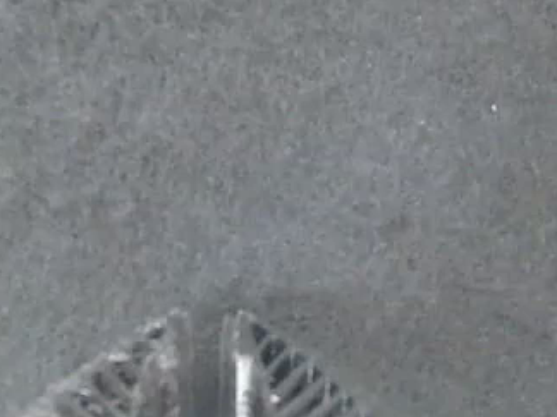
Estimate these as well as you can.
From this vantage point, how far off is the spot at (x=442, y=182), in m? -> 0.150
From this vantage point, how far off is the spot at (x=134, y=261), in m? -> 0.145
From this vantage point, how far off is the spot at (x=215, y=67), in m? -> 0.150
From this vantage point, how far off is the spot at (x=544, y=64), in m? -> 0.160
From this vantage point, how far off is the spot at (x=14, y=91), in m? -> 0.144
